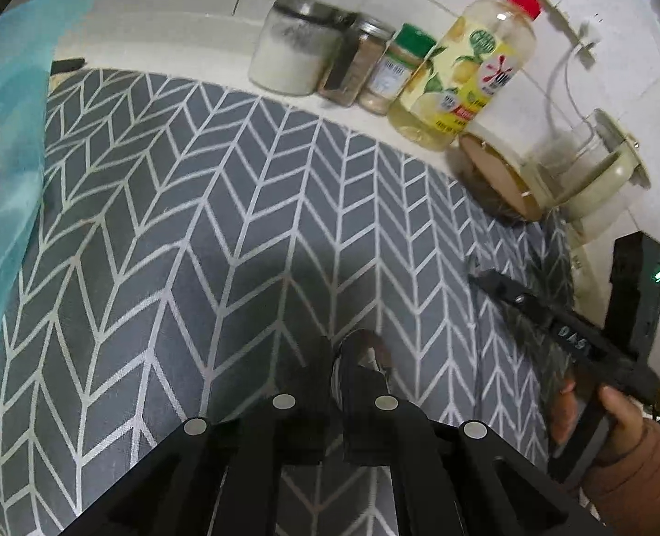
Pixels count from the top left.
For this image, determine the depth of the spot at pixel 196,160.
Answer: 0.16 meters
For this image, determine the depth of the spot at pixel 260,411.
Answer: 0.07 meters
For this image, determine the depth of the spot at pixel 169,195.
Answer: 0.14 meters
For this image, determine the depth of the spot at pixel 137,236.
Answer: 0.12 meters
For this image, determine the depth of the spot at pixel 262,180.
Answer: 0.17 meters
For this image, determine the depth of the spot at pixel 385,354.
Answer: 0.14 meters
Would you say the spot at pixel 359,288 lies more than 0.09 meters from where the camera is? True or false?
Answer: true
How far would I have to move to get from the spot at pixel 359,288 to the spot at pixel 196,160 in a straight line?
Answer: 0.13 meters
